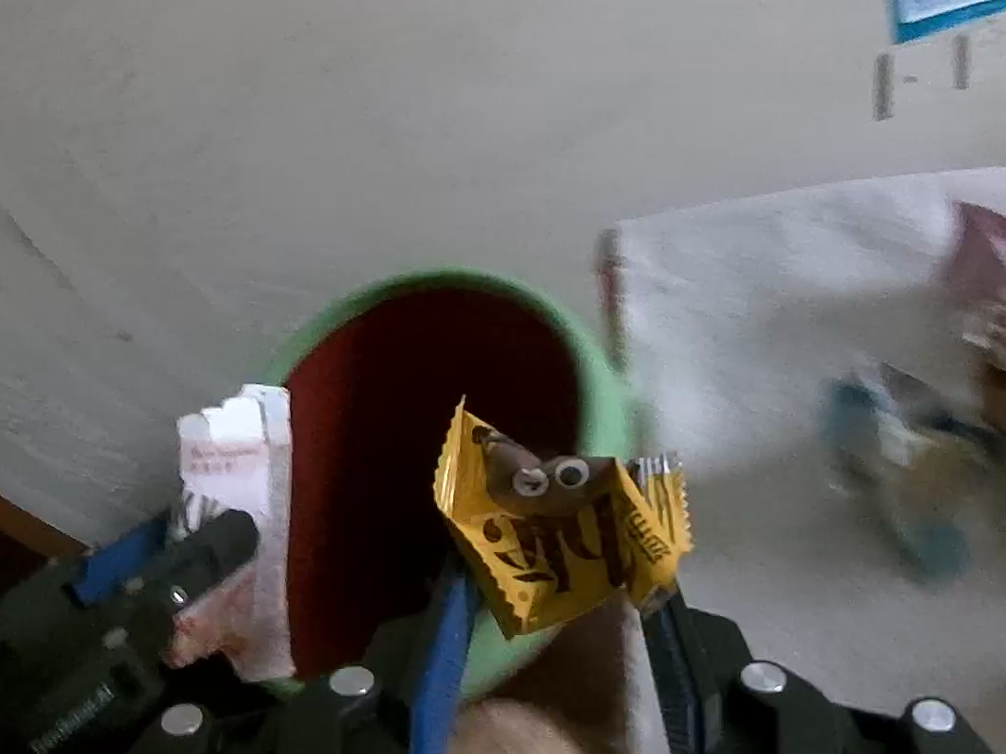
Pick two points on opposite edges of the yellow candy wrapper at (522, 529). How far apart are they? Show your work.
Physical size ≈ 4.7 cm
Edge pixels: (437, 505), (675, 572)
Size in pixels = √((675 - 437)² + (572 - 505)²) = 247 px
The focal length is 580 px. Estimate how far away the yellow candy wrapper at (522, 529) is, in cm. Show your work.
Distance from the camera = focal length × physical size / size in pixels = 580 × 4.7 / 247 = 11.0 cm
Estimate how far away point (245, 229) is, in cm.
36.6
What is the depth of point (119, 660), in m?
0.096
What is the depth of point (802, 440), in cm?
22.6
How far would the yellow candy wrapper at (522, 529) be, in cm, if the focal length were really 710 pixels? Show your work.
Distance from the camera = focal length × physical size / size in pixels = 710 × 4.7 / 247 = 13.5 cm
